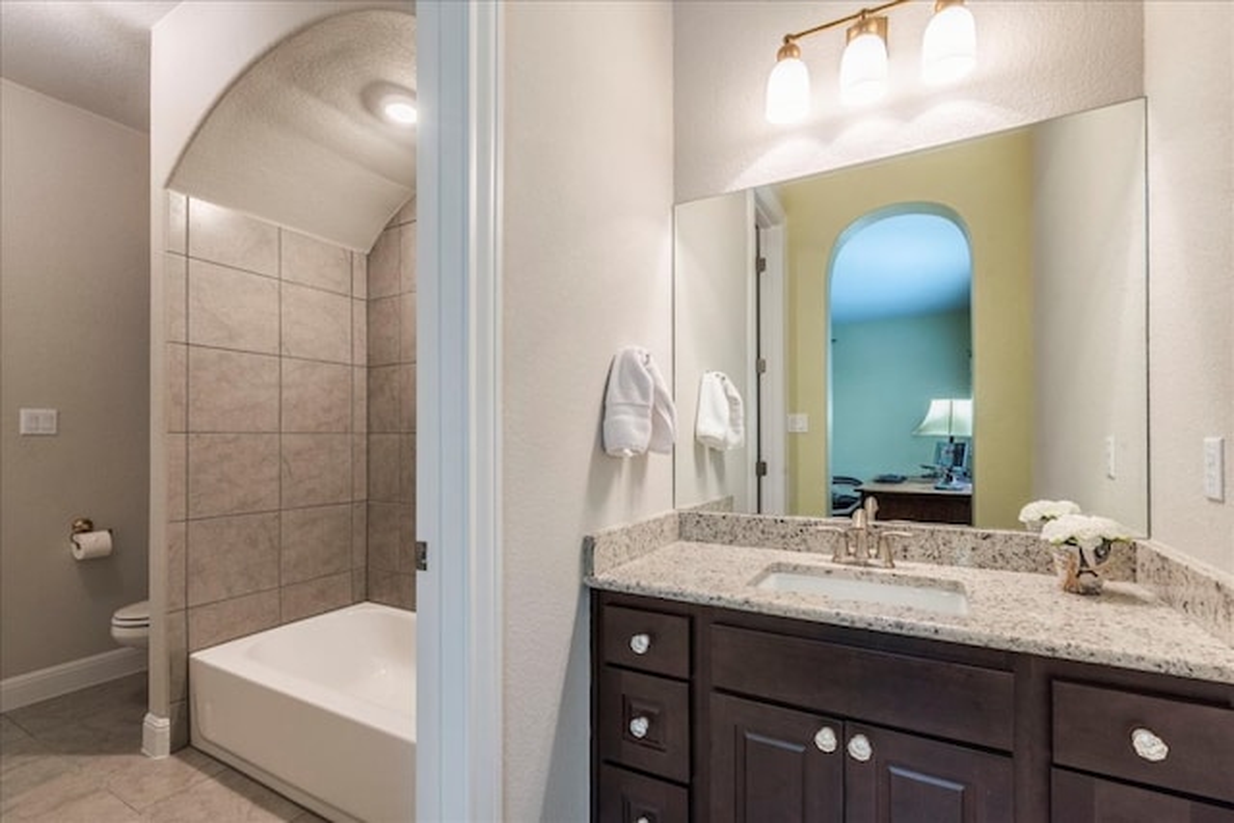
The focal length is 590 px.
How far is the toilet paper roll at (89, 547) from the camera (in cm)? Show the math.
Edge pixels: (70, 549), (113, 542)
Physical span ≈ 19.4 cm
Span in pixels = √((113 − 70)² + (549 − 542)²) = 44 px
Distance from the camera = focal length × physical span ÷ span in pixels = 590 × 19.4 ÷ 44 = 260.1 cm
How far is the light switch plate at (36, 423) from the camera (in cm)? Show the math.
Edge pixels: (18, 421), (58, 421)
Physical span ≈ 17.4 cm
Span in pixels = 58 − 18 = 40 px
Distance from the camera = focal length × physical span ÷ span in pixels = 590 × 17.4 ÷ 40 = 256.6 cm
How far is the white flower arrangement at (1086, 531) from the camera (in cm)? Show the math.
Edge pixels: (1041, 530), (1132, 535)
Physical span ≈ 18.3 cm
Span in pixels = √((1132 − 1041)² + (535 − 530)²) = 91 px
Distance from the camera = focal length × physical span ÷ span in pixels = 590 × 18.3 ÷ 91 = 118.6 cm
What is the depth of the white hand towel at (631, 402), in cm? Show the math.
Edge pixels: (631, 346), (624, 457)
Physical span ≈ 27.7 cm
Span in pixels = √((631 − 624)² + (457 − 346)²) = 111 px
Distance from the camera = focal length × physical span ÷ span in pixels = 590 × 27.7 ÷ 111 = 147.2 cm
